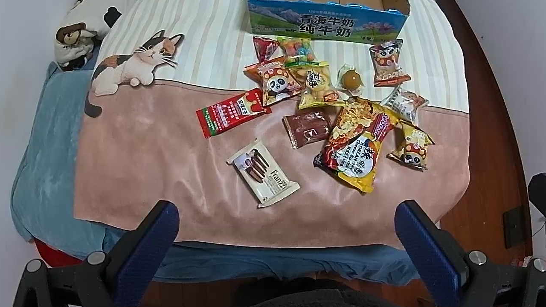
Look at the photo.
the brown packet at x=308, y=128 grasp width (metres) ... 0.09
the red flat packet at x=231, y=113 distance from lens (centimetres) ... 51
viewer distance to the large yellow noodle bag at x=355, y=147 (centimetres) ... 49
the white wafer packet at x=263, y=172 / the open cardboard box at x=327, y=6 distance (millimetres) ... 351
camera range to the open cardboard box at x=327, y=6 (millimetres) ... 487
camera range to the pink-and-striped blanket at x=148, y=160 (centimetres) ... 46
